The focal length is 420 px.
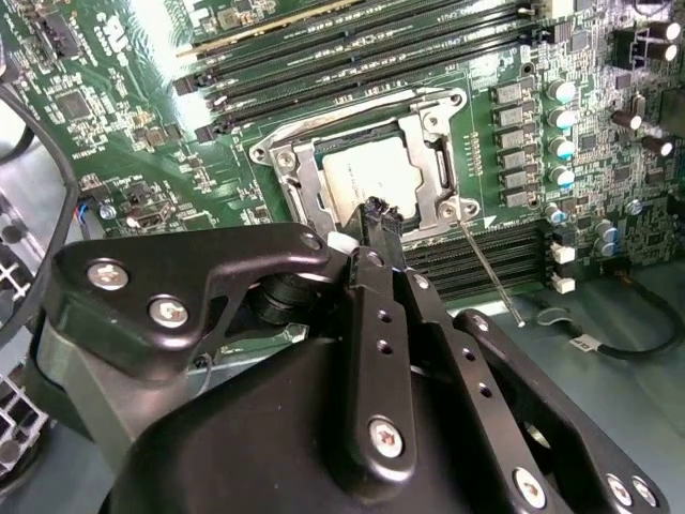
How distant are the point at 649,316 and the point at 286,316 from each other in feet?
0.64

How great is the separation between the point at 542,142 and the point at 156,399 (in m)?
0.20

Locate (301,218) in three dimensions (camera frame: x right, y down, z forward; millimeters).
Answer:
(-20, -18, 215)

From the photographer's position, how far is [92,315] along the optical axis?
0.07 meters

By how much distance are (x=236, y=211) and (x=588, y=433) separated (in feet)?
0.59

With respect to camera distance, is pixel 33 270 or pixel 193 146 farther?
pixel 33 270

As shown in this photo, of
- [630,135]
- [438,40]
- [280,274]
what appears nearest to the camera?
[280,274]

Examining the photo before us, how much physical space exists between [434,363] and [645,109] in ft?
0.58

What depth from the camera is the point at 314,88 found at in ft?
0.61

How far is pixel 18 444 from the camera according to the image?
0.22 meters

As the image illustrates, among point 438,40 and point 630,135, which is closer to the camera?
point 438,40

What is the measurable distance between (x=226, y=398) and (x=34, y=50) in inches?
7.71

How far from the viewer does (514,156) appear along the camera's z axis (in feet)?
0.65

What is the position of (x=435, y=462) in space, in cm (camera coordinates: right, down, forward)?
(1.6, 3.5, 7.2)

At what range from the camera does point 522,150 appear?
19.6 centimetres

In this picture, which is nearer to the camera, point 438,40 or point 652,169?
point 438,40

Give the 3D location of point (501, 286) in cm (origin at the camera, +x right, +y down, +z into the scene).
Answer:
(8.9, 1.8, 23.5)

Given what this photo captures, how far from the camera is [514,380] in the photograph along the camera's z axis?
0.338 feet

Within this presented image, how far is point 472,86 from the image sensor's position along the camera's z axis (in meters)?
0.19

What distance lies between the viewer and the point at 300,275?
0.357 ft

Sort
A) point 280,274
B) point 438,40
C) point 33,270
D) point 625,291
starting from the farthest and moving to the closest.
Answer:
point 33,270, point 625,291, point 438,40, point 280,274

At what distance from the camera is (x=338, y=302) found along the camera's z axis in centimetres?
11.2

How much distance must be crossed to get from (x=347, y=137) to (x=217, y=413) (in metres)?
0.16
